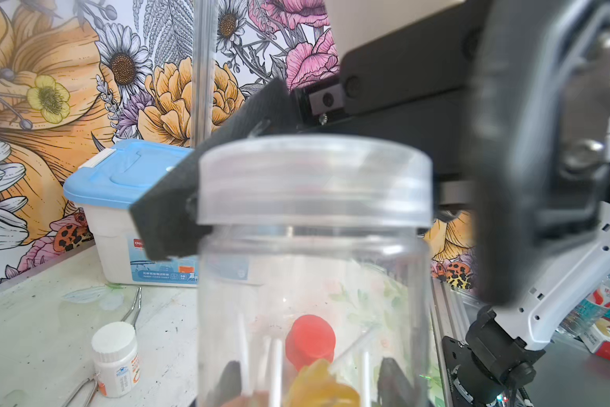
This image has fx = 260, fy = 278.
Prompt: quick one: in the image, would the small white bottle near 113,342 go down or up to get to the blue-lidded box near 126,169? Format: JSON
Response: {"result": "up"}

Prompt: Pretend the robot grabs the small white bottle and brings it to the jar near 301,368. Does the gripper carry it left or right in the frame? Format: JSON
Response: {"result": "right"}

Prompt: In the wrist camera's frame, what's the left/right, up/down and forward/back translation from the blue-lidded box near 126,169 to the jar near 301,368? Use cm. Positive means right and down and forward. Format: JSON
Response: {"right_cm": 31.0, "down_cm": 11.9, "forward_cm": -38.7}

